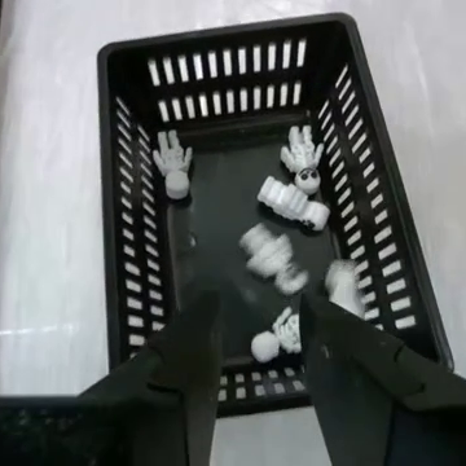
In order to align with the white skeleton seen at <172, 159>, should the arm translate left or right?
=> Left, I think.
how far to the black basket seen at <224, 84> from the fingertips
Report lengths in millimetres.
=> 135 millimetres away.
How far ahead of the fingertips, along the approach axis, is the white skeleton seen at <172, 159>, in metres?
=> Close to 0.116 metres.
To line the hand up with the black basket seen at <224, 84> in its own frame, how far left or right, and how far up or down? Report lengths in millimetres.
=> Move the gripper 10 millimetres left and 56 millimetres up.
